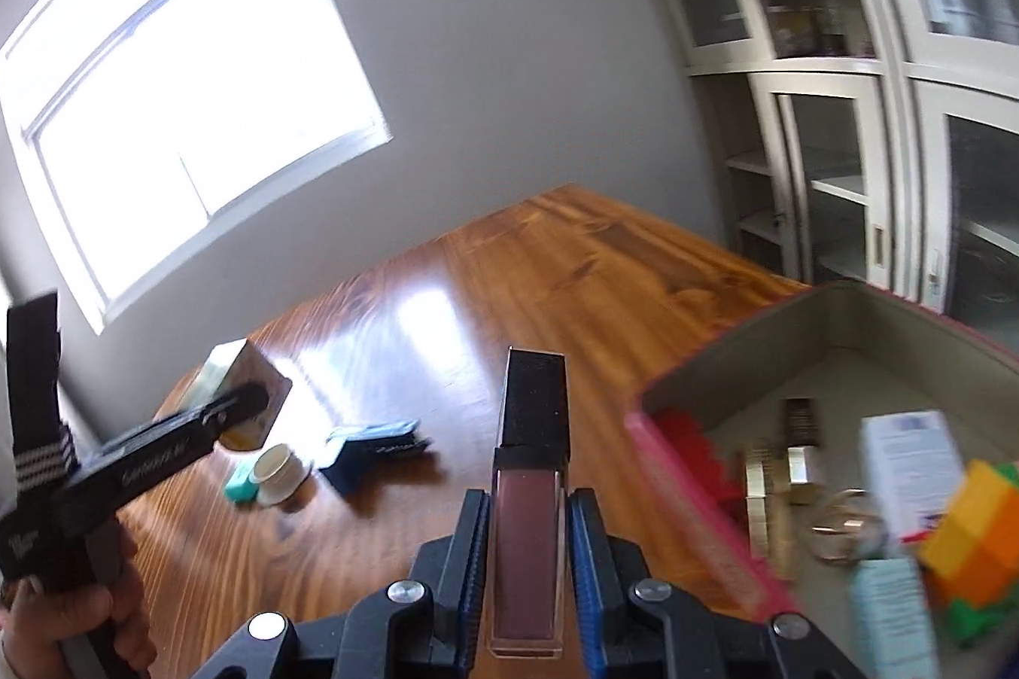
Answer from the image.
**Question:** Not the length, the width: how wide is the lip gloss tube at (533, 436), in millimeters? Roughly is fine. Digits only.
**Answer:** 17

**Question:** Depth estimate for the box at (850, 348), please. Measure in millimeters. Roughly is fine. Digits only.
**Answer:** 260

